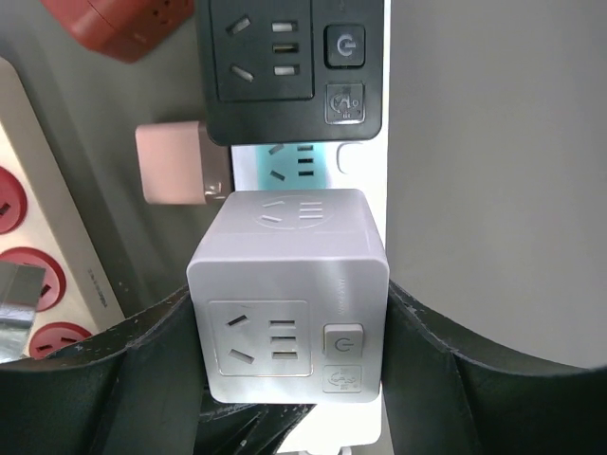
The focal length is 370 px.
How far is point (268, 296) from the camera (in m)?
0.11
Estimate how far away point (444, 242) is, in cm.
23.7
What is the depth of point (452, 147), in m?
0.22
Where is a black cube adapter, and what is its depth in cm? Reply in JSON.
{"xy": [289, 57], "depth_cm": 11.5}
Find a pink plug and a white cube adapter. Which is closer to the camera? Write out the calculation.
Pink plug: pixel (175, 174), depth ≈ 18.5 cm
White cube adapter: pixel (289, 303), depth ≈ 11.0 cm
Depths: 11.0 < 18.5
Answer: white cube adapter
